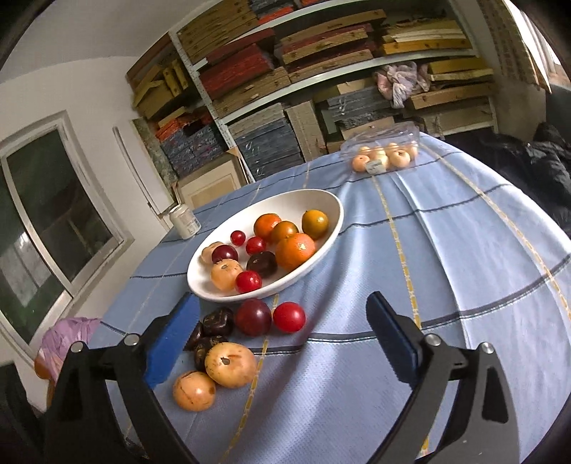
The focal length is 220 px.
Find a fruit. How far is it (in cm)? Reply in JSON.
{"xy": [288, 314], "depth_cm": 20.0}
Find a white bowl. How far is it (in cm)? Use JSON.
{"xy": [290, 205], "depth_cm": 41.4}
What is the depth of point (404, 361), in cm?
6.5
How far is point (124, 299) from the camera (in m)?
0.43
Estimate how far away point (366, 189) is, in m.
0.38
